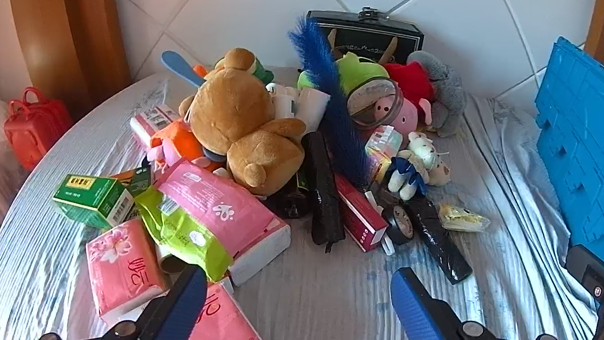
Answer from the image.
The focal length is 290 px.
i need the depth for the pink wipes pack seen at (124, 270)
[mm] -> 262
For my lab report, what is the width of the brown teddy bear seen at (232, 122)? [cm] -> 8.3
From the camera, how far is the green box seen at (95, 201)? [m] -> 0.293
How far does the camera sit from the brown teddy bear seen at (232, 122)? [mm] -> 303
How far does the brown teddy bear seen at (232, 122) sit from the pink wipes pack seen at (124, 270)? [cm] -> 19.6
